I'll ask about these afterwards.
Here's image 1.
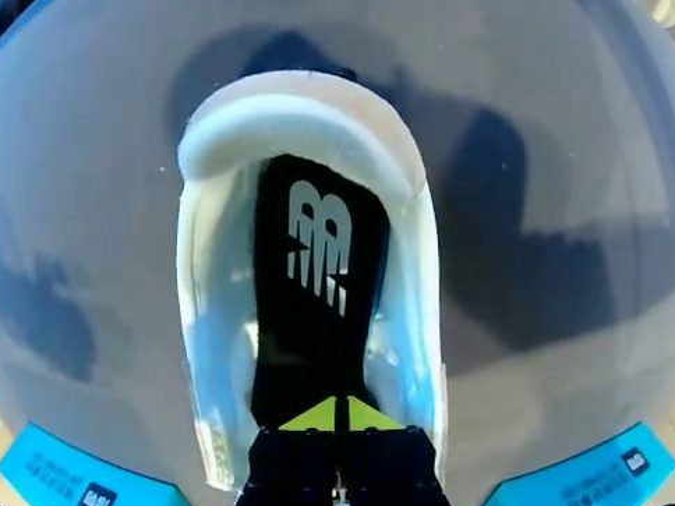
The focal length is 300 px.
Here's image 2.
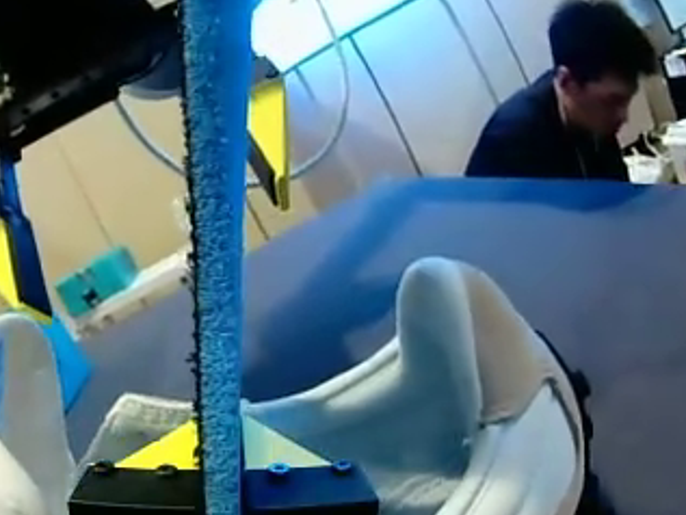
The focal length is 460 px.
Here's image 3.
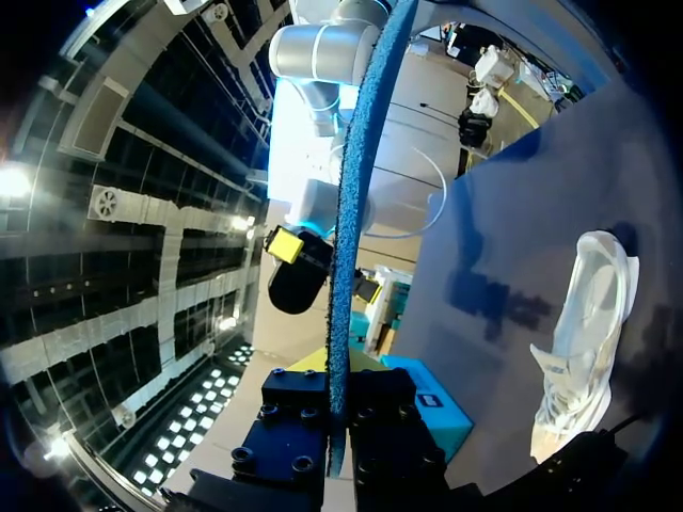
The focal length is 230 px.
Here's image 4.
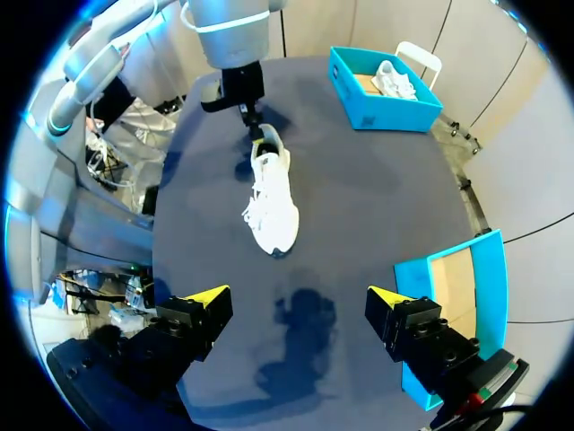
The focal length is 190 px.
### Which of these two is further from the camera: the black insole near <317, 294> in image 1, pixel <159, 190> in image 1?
pixel <159, 190> in image 1

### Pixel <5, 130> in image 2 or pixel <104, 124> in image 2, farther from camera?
pixel <104, 124> in image 2

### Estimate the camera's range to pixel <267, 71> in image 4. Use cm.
64.3

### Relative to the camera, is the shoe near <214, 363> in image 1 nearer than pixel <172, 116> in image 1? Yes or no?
yes

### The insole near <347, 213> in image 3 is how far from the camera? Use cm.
6.1

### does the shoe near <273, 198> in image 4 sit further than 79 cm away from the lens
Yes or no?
no

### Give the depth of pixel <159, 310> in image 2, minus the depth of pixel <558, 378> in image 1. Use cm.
60.3

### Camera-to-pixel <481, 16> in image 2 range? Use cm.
209.2

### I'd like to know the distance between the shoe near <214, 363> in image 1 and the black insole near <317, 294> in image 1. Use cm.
5.2

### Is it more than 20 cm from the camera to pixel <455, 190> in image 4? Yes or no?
yes

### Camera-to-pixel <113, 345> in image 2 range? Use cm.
70.0

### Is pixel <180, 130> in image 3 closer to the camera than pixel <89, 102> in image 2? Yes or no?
no

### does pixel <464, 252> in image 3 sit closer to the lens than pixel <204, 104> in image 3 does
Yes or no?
yes

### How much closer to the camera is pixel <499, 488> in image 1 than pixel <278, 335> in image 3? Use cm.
229.9

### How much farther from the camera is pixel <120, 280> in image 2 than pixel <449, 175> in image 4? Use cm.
118.1

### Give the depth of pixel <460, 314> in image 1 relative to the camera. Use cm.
18.1

